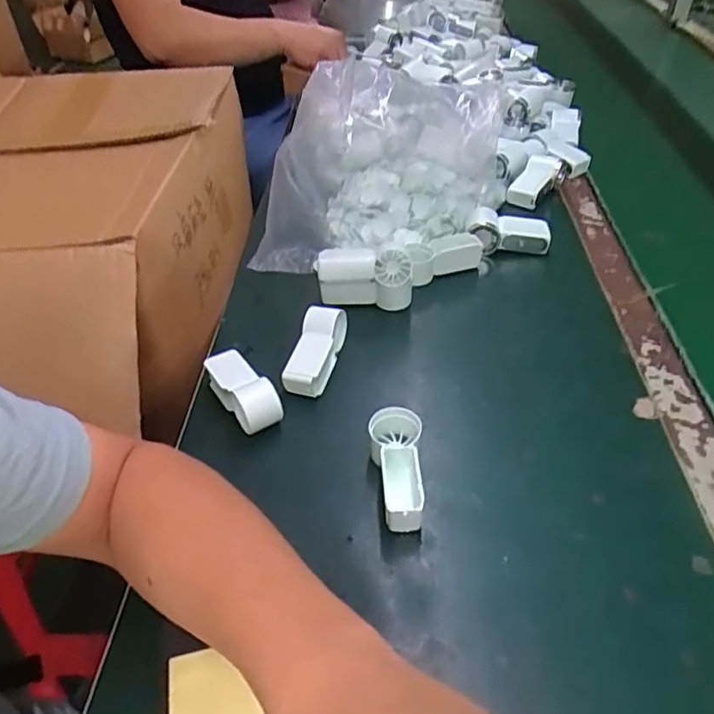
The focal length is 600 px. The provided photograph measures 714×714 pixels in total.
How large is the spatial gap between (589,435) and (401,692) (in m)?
0.333

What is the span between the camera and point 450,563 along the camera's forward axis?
40.7 cm

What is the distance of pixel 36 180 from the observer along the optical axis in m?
0.667

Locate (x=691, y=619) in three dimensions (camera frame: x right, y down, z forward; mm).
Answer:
(210, 165, 373)

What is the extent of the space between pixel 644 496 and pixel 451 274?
301 mm

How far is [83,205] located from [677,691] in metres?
0.692

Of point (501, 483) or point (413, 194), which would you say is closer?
point (501, 483)

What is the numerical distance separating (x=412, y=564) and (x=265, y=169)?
103.6 cm

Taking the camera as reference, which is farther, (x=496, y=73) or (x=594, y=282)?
(x=496, y=73)

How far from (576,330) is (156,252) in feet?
1.321

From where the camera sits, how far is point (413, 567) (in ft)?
1.345

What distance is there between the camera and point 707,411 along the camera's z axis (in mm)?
503

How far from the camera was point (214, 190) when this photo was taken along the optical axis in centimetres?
60.0

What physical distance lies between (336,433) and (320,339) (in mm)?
94

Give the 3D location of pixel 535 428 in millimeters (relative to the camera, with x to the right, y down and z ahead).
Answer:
(149, 60, 496)

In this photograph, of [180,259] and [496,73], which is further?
[496,73]

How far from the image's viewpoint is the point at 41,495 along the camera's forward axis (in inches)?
11.73

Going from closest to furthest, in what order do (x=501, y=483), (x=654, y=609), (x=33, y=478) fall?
1. (x=33, y=478)
2. (x=654, y=609)
3. (x=501, y=483)

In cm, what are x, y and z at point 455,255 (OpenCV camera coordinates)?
(10.4, -10.8, 63.1)

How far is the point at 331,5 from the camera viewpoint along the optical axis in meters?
1.529

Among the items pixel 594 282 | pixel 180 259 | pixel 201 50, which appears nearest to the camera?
pixel 180 259

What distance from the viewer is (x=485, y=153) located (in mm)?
709

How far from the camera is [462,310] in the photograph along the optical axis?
63.8cm
